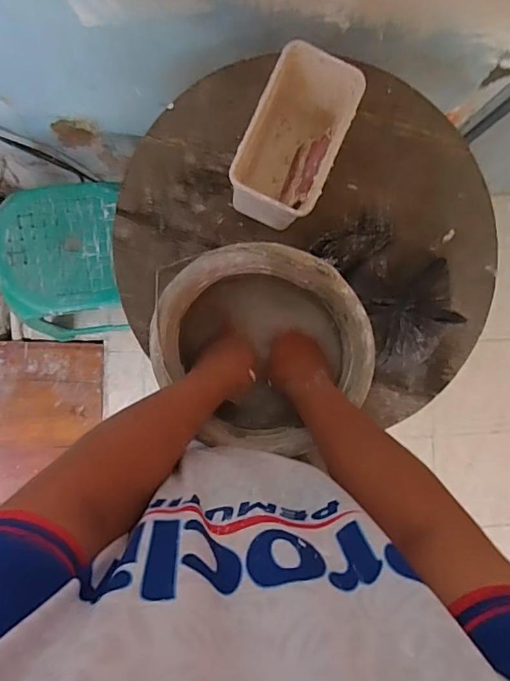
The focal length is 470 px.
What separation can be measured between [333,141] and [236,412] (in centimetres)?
37.1

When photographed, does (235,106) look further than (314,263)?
Yes

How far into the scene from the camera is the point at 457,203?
746 mm

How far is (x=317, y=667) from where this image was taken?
20.6 cm

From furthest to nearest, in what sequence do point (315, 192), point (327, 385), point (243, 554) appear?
point (315, 192) > point (327, 385) > point (243, 554)

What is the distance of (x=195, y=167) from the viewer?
2.263ft

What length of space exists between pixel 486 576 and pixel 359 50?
77.6cm

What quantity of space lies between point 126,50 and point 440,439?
4.541 ft

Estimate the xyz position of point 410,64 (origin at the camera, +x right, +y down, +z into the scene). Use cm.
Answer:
(27.0, -47.9, 82.1)

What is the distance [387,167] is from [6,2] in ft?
1.976

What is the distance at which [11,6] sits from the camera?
0.679 meters

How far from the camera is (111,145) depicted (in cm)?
109.4

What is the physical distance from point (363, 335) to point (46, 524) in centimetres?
39.7

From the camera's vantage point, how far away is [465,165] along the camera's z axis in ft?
2.463

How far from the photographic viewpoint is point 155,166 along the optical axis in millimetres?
683

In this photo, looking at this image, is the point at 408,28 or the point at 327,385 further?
the point at 408,28

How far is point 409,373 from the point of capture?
73.3 centimetres

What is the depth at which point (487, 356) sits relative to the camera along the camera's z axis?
1.563 m

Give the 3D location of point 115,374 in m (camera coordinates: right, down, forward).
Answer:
(-0.411, 0.100, 1.394)

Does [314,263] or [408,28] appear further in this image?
[408,28]

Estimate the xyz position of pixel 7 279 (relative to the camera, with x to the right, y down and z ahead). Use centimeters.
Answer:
(-47.8, -11.8, 91.2)

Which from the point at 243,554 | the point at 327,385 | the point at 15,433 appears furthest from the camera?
the point at 15,433

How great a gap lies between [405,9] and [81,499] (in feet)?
2.624
